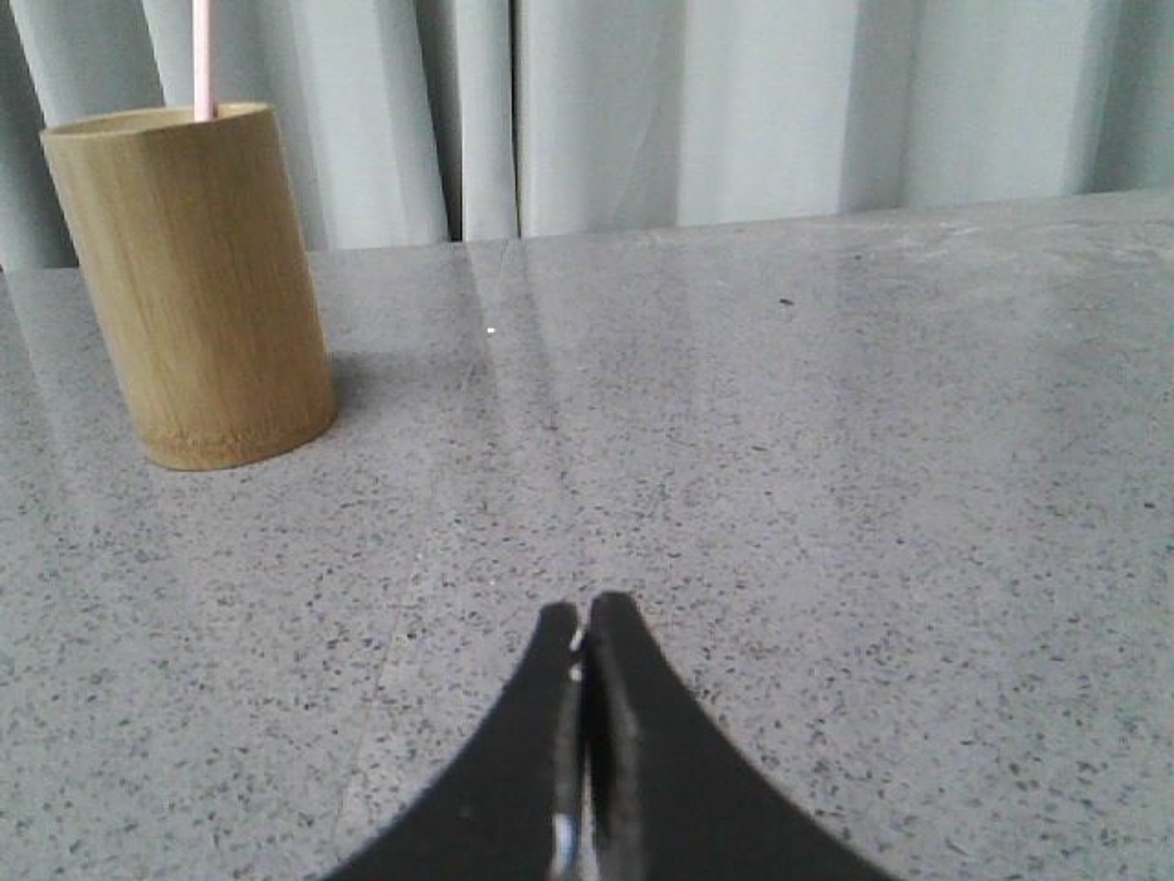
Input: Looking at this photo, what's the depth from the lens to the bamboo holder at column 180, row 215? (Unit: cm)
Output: It's about 31.4 centimetres away.
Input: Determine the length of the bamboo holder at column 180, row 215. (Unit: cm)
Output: Around 14.9 centimetres, longest side.
